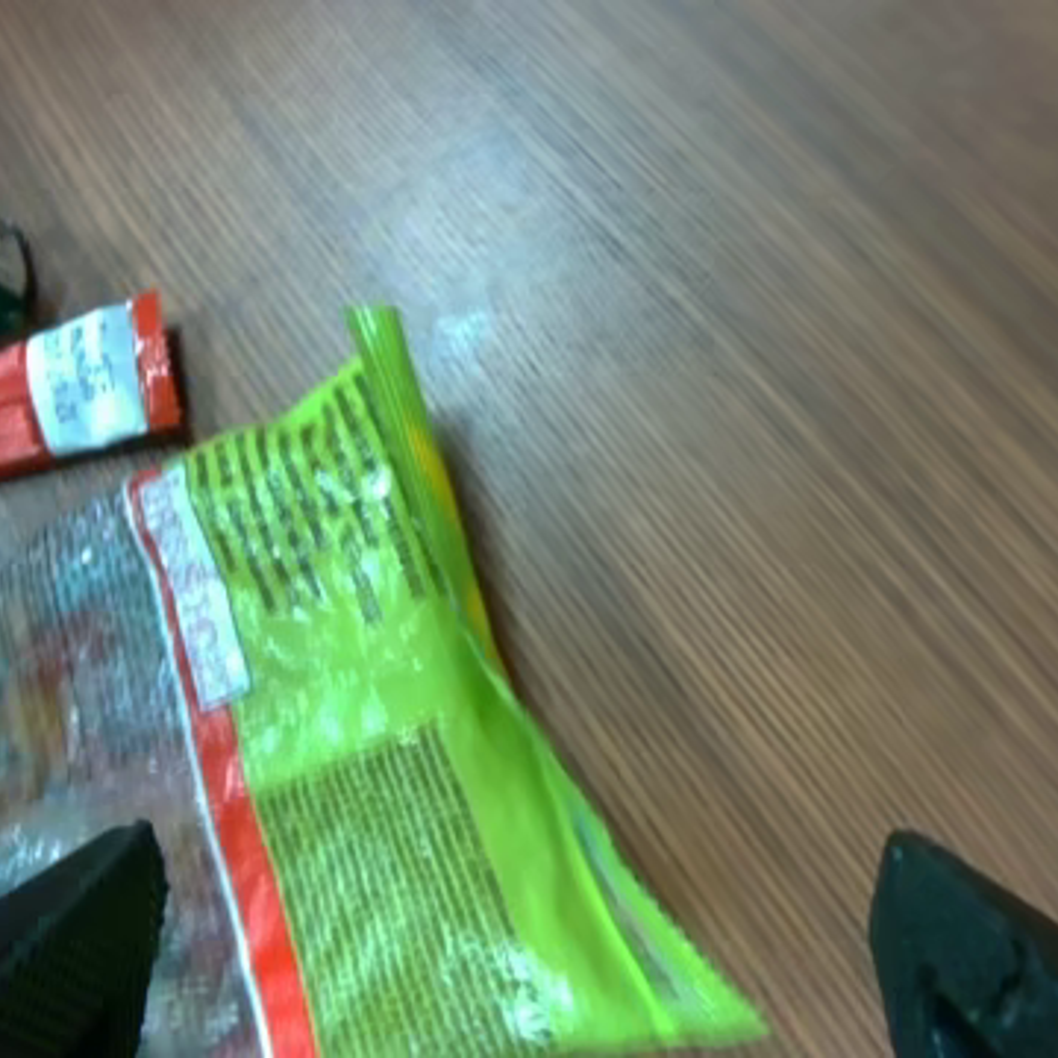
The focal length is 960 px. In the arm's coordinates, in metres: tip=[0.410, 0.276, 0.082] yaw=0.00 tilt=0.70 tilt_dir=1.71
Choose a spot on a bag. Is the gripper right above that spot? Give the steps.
Bag: at (292, 733)
Going straight down, the gripper lands at: (569, 835)
Gap right in the image ≈ -0.051 m
Gap up in the image ≈ 0.018 m
Image right, in the arm's axes = (cos(yaw), sin(yaw)) = (cos(0.00), sin(0.00)) = (1.000, 0.000)
Image up, in the arm's axes = (-sin(yaw), cos(yaw)) = (0.000, 1.000)
Move = gap right × image right + gap up × image up = -0.051 × (1.000, 0.000) + 0.018 × (0.000, 1.000) = (-0.051, 0.018) m
Target = tip + move = (0.410, 0.276) + (-0.051, 0.018) = (0.359, 0.294) m
Distance to move = √((-0.051)² + 0.018²) = 0.054 m
Lined up (within 0.02 m)? 0.054 ≥ 0.02, so no
